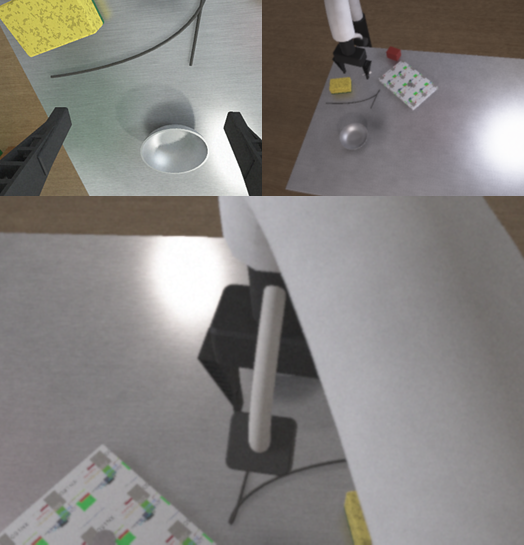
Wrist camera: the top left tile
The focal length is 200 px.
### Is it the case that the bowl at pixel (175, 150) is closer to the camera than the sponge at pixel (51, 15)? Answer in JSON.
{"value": false}

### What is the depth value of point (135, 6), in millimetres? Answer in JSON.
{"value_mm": 218}

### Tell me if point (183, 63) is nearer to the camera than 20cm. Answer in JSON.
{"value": false}

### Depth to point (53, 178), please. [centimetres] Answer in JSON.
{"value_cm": 198.2}

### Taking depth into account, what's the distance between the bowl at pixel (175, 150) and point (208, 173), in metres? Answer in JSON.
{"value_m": 0.100}

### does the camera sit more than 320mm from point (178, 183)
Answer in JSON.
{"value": true}

